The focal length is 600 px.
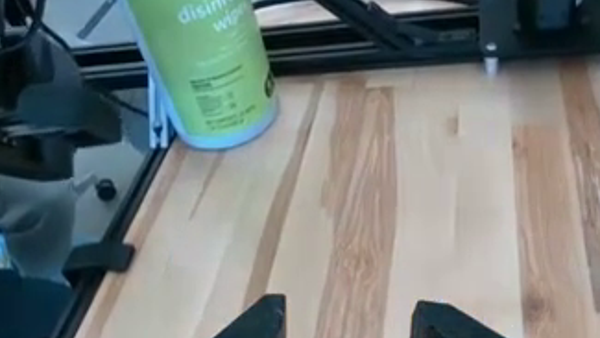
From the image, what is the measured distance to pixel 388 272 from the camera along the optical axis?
0.430 m

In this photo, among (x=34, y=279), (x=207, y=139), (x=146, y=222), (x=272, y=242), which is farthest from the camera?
(x=34, y=279)

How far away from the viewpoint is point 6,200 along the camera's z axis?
3.415ft

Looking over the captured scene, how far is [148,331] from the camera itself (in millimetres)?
434

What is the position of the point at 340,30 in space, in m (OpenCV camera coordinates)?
(0.043, -0.147, 0.658)

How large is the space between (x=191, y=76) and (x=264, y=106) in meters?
0.082

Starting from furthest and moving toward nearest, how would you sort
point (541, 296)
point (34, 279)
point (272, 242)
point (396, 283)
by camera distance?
point (34, 279) → point (272, 242) → point (396, 283) → point (541, 296)

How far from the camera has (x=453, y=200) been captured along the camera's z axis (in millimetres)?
468

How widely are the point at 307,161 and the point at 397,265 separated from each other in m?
0.147

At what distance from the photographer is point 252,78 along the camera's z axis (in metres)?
0.550

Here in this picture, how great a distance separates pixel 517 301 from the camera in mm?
389

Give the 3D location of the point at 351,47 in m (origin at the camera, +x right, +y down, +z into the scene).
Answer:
(0.054, -0.126, 0.638)

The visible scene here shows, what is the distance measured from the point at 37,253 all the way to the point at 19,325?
495 millimetres

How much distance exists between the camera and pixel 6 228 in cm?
107.4

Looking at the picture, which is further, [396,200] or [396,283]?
[396,200]

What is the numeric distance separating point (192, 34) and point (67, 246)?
795mm

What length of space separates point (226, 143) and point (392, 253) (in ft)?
0.692

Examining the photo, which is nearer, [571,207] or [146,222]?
[571,207]

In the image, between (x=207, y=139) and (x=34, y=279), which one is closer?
(x=207, y=139)

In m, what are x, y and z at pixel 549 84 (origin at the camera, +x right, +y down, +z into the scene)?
(0.225, -0.076, 0.550)

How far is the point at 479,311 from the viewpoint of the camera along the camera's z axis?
1.275ft

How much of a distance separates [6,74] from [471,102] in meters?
0.386

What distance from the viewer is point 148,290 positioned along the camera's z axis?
464 mm
